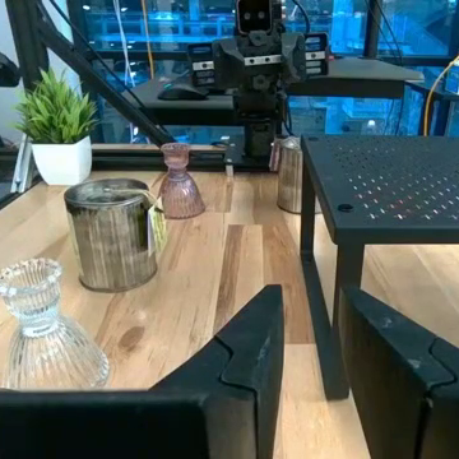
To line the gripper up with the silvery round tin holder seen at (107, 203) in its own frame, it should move 16 centimetres to the left and 5 centimetres down.
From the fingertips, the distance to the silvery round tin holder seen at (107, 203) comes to 31 centimetres.
